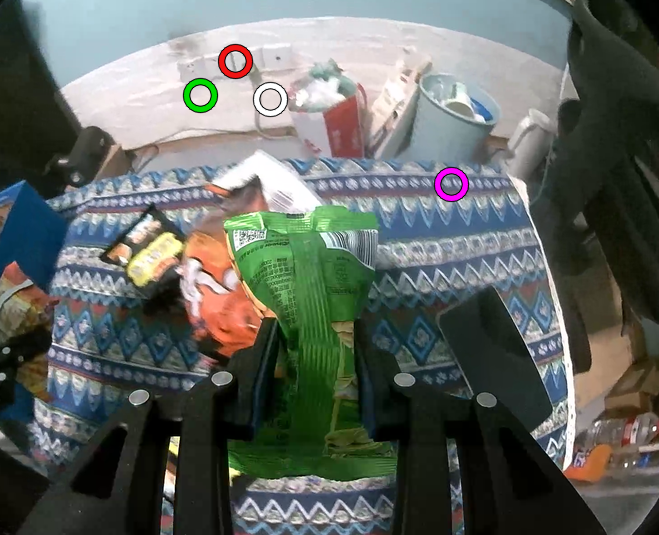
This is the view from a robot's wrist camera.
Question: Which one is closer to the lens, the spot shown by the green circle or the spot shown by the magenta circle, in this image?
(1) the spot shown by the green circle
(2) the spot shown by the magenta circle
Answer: (2)

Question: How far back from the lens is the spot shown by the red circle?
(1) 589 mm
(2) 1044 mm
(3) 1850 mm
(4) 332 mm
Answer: (1)

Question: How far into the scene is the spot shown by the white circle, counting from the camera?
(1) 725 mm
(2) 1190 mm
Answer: (1)

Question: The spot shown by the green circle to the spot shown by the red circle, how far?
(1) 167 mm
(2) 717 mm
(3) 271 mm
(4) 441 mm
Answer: (1)

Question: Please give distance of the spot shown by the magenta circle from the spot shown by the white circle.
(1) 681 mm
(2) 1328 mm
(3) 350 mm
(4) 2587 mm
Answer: (1)

